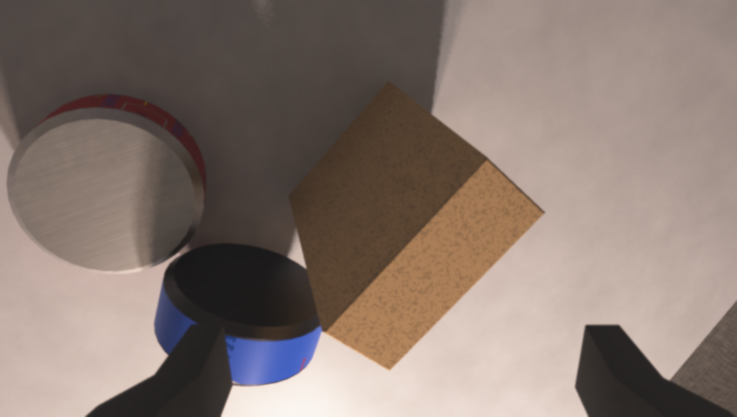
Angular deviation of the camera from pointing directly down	28 degrees
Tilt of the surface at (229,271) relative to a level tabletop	90 degrees
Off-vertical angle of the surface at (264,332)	44 degrees
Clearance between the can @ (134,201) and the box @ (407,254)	0.05 metres
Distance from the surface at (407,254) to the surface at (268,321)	0.09 metres
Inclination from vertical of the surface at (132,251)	90 degrees
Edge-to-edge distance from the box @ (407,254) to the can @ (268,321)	0.02 metres
